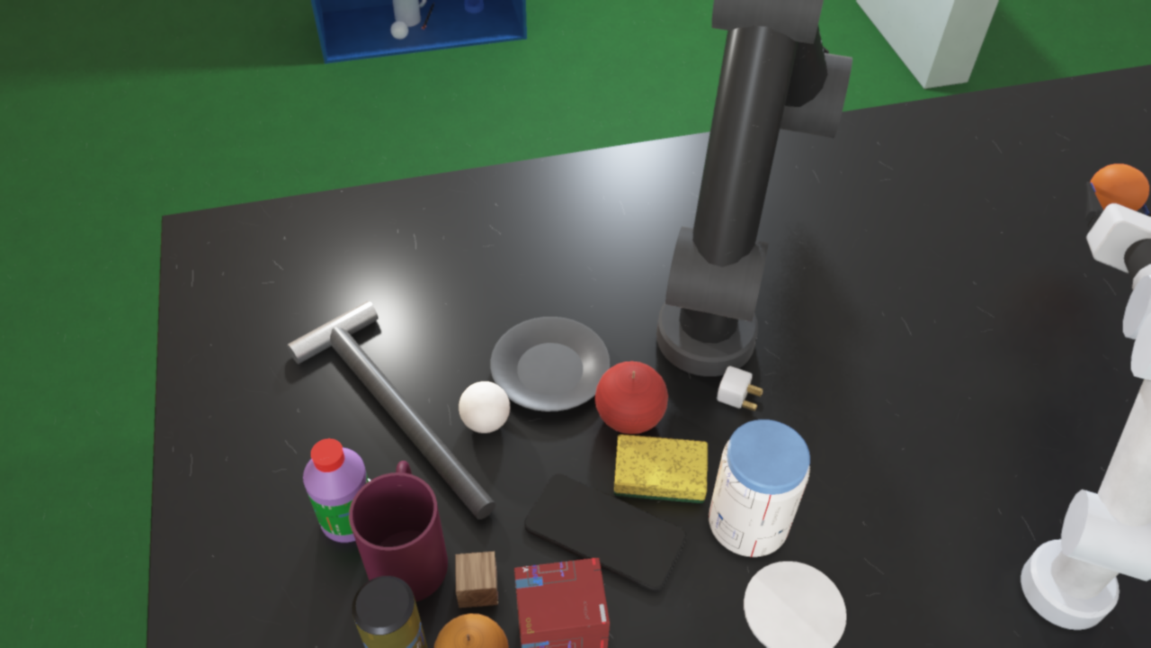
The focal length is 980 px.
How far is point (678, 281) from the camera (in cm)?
107.2
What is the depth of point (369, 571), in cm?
94.6
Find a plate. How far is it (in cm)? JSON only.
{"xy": [549, 364], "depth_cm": 116.4}
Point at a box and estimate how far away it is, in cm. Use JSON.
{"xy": [562, 605], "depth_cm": 84.8}
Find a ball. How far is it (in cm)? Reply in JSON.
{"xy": [484, 407], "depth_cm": 106.4}
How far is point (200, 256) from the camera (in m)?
1.28
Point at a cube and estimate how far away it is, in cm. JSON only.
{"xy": [476, 580], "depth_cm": 94.8}
